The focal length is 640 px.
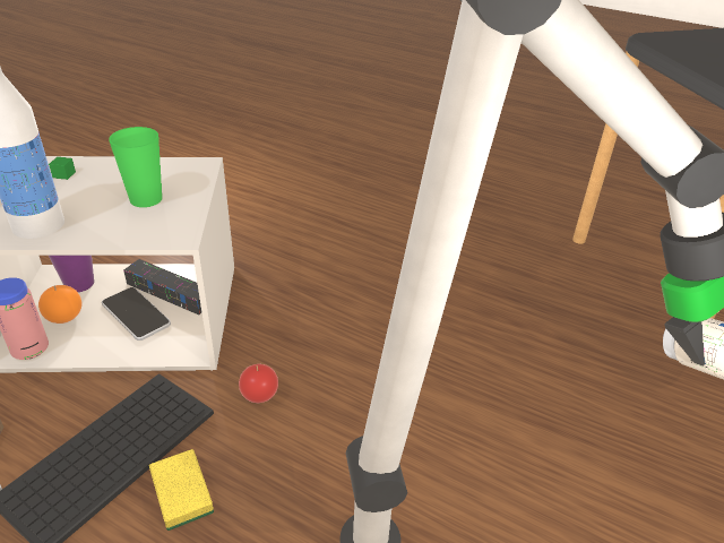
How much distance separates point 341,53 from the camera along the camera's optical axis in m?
2.410

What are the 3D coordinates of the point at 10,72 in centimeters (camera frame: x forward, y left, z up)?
(214.8, 117.8, 66.6)

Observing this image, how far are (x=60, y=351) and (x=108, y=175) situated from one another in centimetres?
31.9

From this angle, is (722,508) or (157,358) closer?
(722,508)

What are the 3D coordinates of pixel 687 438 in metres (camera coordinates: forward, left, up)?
(1.032, -0.524, -0.269)

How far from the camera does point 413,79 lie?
2226 millimetres

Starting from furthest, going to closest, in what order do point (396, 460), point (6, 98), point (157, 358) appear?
point (157, 358) > point (6, 98) > point (396, 460)

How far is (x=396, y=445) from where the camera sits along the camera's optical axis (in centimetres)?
69.3

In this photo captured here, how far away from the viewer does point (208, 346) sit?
1078 millimetres

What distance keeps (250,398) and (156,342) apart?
9.31 inches

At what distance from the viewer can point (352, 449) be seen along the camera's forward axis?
2.490 feet

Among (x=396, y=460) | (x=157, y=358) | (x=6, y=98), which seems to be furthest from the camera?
(x=157, y=358)

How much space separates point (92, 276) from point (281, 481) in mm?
598

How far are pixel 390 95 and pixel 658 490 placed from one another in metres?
1.508

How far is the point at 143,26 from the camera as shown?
2582mm

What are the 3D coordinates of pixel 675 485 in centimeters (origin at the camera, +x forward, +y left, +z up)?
(96.0, -47.1, -32.1)

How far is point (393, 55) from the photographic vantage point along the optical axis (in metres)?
2.411

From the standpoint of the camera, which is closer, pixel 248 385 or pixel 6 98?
pixel 6 98

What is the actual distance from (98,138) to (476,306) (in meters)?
1.179

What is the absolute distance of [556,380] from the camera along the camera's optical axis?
3.680 feet

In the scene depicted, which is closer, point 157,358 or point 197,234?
point 197,234

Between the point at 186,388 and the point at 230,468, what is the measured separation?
185 mm

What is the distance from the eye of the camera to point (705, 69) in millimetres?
1065
